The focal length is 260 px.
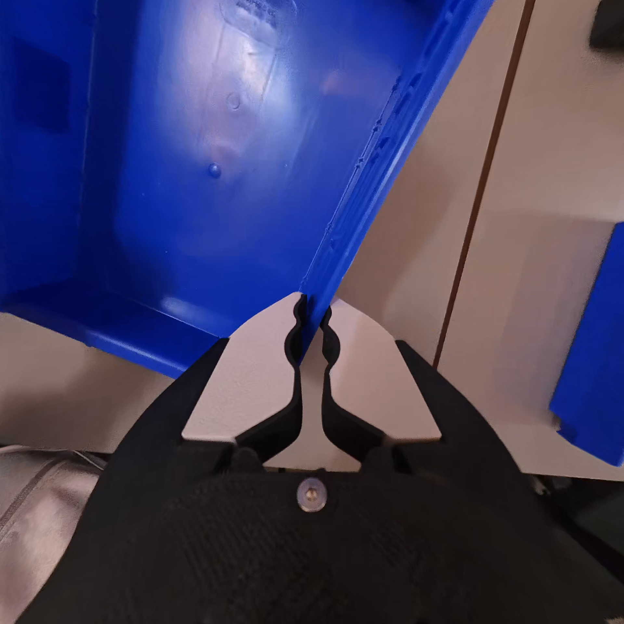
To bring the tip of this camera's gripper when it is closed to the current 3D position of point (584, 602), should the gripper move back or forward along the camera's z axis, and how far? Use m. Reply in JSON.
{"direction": "back", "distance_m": 0.103}

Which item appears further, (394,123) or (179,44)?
(179,44)

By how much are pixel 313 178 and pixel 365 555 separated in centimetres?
19.3

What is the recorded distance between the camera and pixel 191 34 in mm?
158

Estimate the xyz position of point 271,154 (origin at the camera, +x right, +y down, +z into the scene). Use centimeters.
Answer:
(-2.8, -10.8, 17.9)

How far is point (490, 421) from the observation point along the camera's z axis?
378 mm

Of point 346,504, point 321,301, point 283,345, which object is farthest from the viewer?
point 321,301

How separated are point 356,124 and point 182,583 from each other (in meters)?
0.213

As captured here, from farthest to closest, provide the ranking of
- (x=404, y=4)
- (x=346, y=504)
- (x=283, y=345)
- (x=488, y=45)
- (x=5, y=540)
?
(x=5, y=540) → (x=488, y=45) → (x=404, y=4) → (x=283, y=345) → (x=346, y=504)

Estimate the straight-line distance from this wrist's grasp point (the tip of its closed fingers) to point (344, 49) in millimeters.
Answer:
151

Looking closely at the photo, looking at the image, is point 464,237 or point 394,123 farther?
point 464,237

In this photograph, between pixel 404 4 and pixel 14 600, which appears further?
pixel 14 600

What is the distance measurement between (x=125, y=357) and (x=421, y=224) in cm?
31.1

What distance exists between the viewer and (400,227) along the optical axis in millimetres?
299

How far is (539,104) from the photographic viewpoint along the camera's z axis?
0.942 feet

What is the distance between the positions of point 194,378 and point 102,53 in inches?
8.67

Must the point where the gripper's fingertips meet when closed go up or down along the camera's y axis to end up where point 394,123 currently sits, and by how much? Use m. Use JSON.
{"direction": "up", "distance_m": 0.088}

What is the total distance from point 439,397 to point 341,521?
0.043 m

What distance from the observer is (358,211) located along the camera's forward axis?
12.0 cm

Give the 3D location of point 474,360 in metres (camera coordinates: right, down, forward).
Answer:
(0.221, 0.067, 0.357)

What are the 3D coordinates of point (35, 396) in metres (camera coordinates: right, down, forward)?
(-0.353, 0.108, 0.335)

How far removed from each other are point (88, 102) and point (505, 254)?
422mm

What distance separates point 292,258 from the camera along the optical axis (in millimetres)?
203

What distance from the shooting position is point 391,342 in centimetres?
9.4

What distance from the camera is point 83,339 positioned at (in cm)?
18.2

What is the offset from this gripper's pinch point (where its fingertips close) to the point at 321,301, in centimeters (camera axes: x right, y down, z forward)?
(0.4, 0.3, -2.7)

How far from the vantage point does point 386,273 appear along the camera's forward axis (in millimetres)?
312
